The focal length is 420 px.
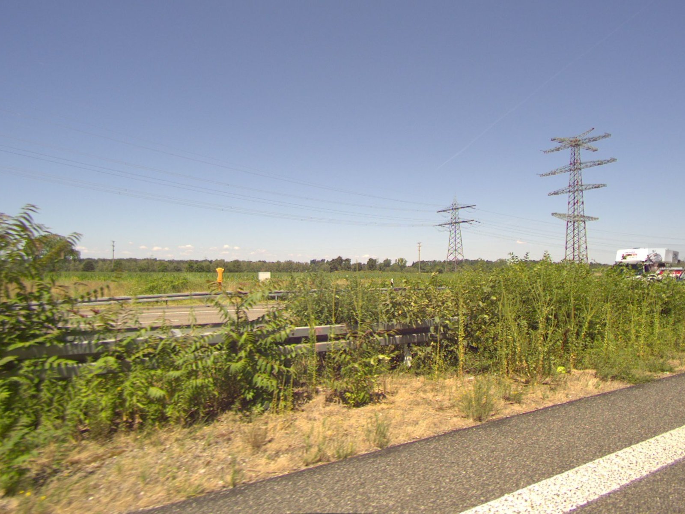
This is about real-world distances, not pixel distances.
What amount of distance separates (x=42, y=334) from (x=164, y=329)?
143 centimetres

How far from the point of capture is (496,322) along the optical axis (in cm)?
547

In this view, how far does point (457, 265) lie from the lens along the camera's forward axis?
7766 mm

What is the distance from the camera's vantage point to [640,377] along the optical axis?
5.72 m

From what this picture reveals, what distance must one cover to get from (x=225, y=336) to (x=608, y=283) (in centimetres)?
799

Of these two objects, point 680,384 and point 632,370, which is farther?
point 632,370

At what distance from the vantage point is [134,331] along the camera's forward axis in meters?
4.50

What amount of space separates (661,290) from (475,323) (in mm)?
5452

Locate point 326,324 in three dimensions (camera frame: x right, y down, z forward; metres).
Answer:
(-0.17, 0.67, 4.41)

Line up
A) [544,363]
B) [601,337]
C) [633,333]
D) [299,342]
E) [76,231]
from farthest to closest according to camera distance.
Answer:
1. [633,333]
2. [601,337]
3. [544,363]
4. [299,342]
5. [76,231]

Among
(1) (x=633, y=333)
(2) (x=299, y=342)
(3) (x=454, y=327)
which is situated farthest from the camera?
(1) (x=633, y=333)

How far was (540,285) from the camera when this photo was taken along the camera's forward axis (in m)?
5.97

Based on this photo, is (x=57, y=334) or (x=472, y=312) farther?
(x=472, y=312)

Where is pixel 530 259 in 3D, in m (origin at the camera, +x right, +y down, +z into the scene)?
(3.34, 0.04, 7.54)

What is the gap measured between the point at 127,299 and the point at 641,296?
27.2ft

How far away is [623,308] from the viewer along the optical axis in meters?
7.78

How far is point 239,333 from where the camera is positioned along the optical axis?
4220 millimetres

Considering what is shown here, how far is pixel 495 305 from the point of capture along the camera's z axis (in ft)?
20.2

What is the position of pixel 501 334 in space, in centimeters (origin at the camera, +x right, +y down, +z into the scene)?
(230, 107, 611)

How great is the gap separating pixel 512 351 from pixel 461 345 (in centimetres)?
68

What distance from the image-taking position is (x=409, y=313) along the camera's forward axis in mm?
5420

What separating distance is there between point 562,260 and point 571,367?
311cm
